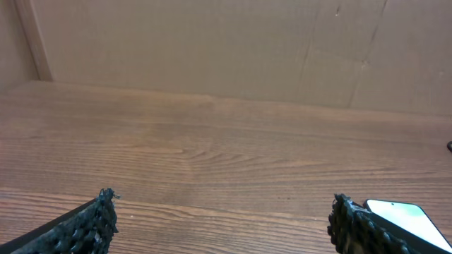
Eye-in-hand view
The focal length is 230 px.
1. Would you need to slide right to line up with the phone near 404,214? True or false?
True
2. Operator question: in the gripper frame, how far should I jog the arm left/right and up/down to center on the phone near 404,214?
23.8 cm to the right / 16.5 cm down
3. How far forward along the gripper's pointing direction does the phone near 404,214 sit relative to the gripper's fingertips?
15.1 cm
